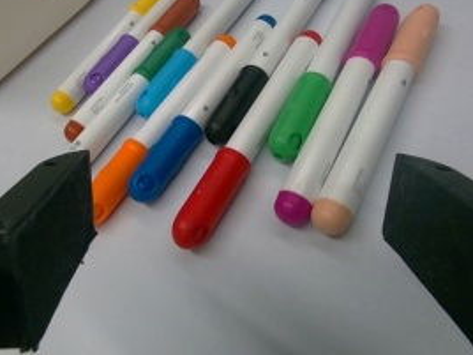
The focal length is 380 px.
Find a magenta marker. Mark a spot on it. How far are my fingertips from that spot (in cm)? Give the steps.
Where the fingertips would meet: at (231, 165), depth ≈ 11.2 cm
Magenta marker: at (334, 119), depth ≈ 17.4 cm
Forward = object depth - fingertip depth = 17.4 - 11.2 = 6.2 cm
Right of the fingertips ≈ 5.2 cm
Down from the fingertips ≈ -1.8 cm
Distance = √(forward² + right² + down²) = √(6.2² + 5.2² + (-1.8)²) = 8.3 cm
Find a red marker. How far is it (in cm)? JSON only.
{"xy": [242, 154], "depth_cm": 17.5}
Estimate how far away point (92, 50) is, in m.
0.286
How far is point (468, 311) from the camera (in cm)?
7.2
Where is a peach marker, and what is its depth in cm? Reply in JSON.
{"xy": [376, 119], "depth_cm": 16.9}
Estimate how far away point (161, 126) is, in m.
0.202
